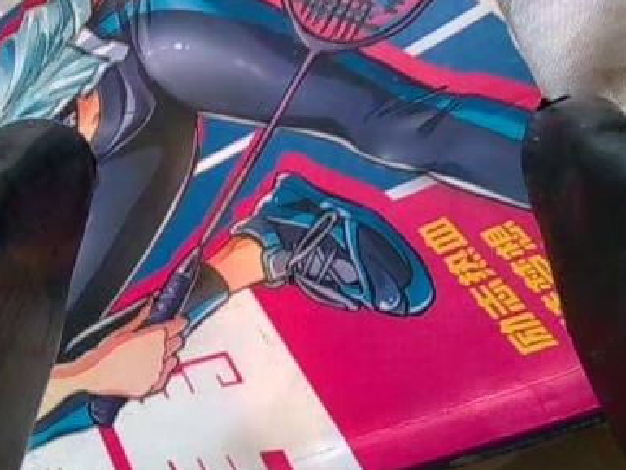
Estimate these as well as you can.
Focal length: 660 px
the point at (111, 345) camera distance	140 mm
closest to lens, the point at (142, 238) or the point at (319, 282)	the point at (319, 282)
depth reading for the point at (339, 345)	117 mm
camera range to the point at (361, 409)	113 mm
